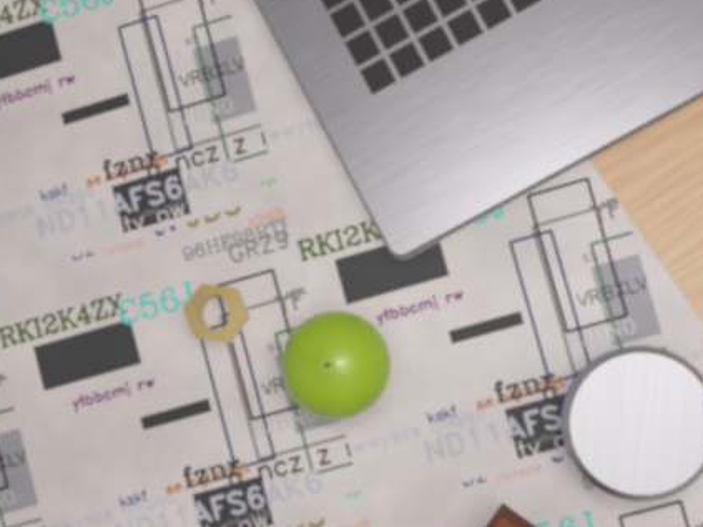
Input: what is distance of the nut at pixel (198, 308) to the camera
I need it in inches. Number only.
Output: 27.6
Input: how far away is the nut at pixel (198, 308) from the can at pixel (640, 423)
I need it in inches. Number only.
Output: 10.3
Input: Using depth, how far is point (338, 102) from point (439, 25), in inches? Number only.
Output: 2.9
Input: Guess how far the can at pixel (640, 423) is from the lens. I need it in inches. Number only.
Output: 25.1
